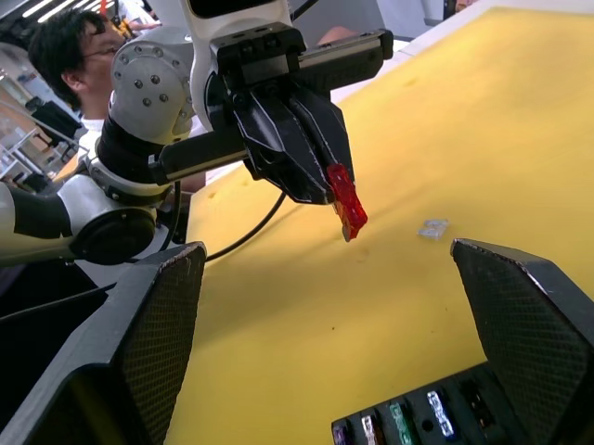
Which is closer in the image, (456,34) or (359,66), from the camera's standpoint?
(359,66)

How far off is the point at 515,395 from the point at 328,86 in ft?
0.458

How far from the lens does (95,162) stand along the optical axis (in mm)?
273

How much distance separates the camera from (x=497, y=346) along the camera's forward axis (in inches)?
3.26

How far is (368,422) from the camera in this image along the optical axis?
17.2 centimetres

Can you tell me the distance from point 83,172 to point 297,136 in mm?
242

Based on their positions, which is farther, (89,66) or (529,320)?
(89,66)

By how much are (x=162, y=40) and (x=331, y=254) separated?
7.86 inches

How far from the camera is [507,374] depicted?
7.8 cm

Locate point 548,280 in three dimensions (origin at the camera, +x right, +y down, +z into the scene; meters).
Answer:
(0.050, 0.012, 0.070)

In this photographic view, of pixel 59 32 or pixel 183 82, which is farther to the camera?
pixel 59 32

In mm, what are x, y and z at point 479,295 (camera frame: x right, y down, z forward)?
(47, 19, 92)

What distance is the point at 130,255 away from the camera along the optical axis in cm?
33.3

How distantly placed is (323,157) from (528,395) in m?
0.085

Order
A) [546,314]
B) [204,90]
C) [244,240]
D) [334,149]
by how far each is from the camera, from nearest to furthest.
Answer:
1. [546,314]
2. [334,149]
3. [204,90]
4. [244,240]

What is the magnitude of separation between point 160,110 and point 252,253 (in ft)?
0.576

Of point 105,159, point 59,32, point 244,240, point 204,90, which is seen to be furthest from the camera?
point 59,32

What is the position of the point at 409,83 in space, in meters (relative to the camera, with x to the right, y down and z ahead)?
(0.155, -0.186, 0.485)

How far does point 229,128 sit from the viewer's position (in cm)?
16.8

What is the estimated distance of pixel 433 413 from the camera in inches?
6.33

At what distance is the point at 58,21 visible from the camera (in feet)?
2.643

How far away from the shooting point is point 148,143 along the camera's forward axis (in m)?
0.253

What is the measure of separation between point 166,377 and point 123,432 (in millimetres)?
12
